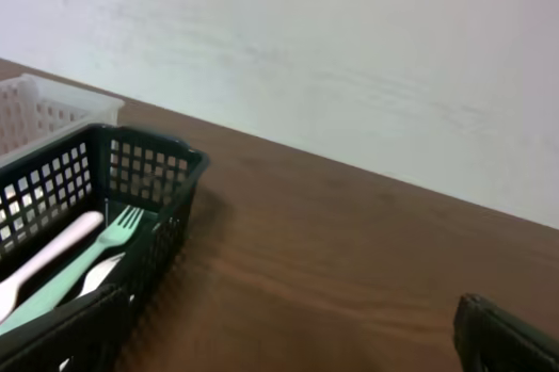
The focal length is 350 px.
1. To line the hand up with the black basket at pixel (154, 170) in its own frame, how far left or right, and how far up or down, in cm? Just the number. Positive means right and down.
-13.8, 5.5
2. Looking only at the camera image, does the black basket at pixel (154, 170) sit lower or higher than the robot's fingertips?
higher
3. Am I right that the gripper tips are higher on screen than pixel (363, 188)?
no
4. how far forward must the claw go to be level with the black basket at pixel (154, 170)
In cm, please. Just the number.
25.3
